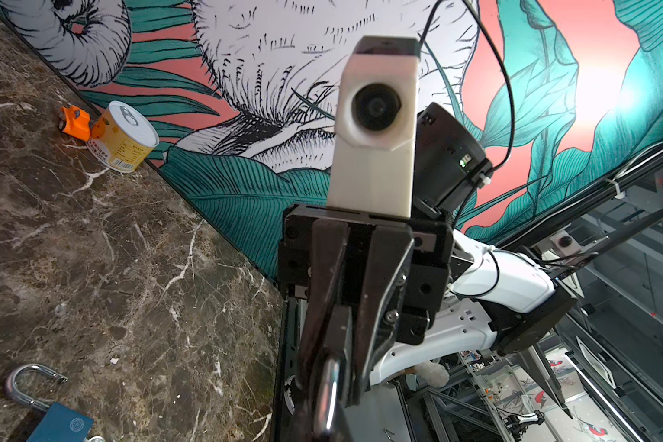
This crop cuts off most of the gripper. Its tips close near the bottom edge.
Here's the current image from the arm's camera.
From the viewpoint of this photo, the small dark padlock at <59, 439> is 8.8 inches away.
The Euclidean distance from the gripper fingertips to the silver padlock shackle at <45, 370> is 11.0 inches.
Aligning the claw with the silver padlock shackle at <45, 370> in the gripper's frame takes 9.0 inches to the left and 4.3 inches down.
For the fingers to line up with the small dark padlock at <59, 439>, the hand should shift 7.7 inches to the left.
